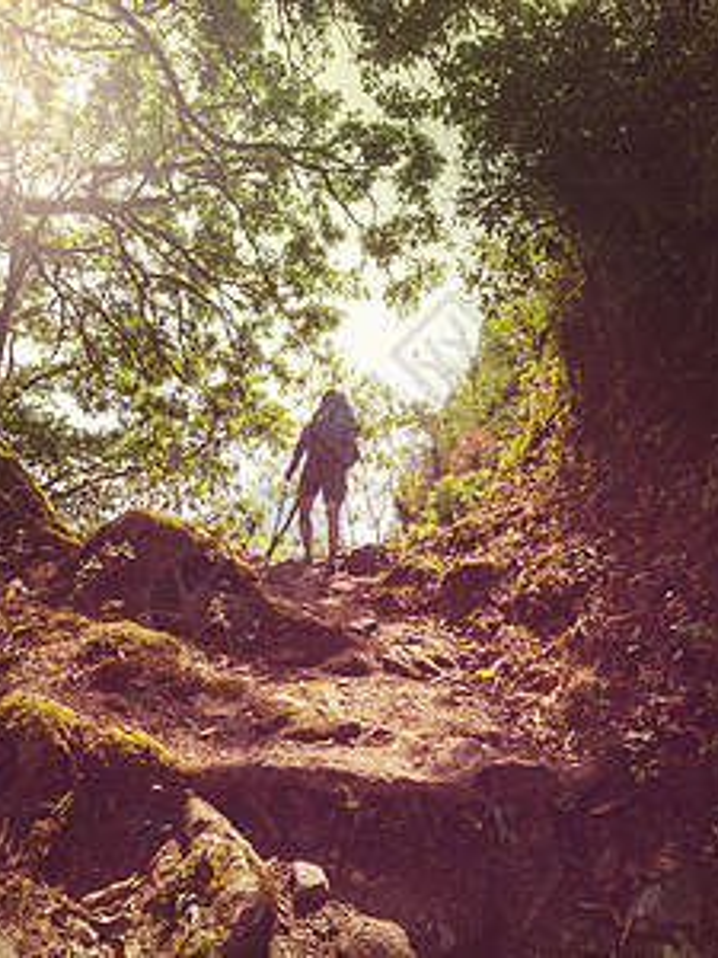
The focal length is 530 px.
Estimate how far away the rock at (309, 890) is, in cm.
237.1
